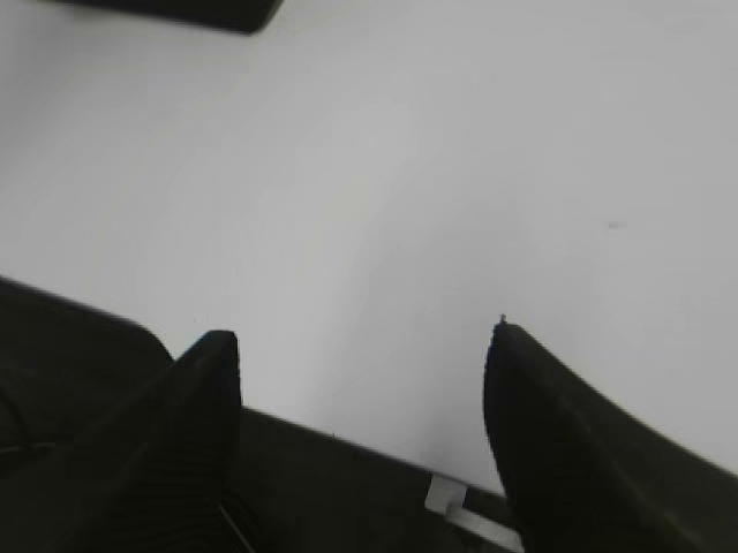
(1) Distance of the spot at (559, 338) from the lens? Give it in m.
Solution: about 0.322 metres
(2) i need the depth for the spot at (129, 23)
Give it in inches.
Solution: about 15.7 inches
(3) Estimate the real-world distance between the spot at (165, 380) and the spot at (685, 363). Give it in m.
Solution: about 0.310 metres
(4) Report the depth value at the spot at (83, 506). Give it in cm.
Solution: about 6.3 centimetres
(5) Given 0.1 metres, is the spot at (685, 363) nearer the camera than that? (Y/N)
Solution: N
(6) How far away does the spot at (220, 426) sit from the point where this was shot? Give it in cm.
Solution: about 10.4 centimetres
